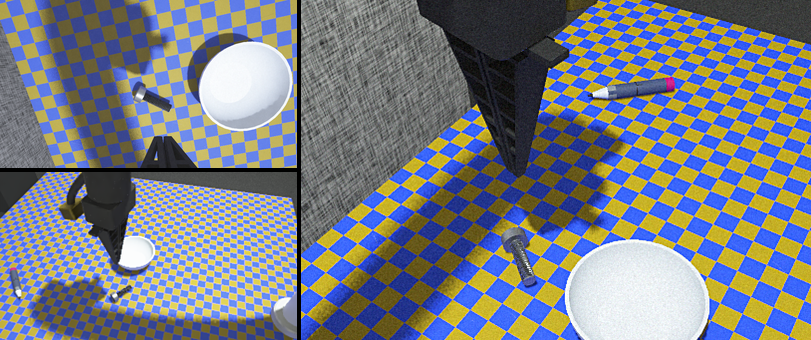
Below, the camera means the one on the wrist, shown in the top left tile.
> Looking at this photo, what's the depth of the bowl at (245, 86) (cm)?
about 22.2cm
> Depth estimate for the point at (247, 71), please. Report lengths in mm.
about 218mm
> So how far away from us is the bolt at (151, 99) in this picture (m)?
about 0.215m
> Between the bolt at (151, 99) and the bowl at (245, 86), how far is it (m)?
about 0.134m
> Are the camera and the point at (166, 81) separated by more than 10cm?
yes
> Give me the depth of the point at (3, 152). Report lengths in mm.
about 502mm
